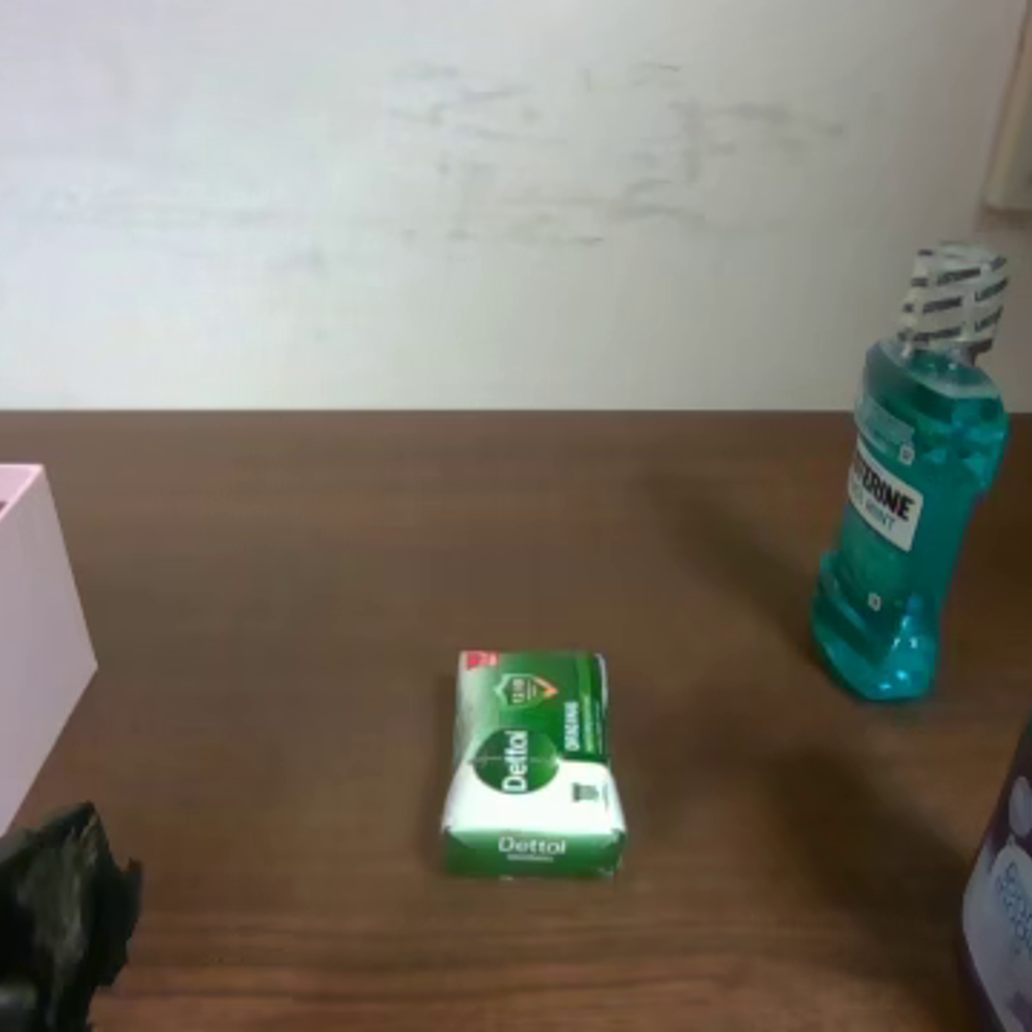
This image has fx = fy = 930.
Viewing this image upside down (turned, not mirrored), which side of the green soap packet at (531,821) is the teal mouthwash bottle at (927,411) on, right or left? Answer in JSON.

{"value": "left"}

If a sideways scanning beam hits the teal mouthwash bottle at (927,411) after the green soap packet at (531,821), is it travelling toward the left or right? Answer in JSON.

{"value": "right"}

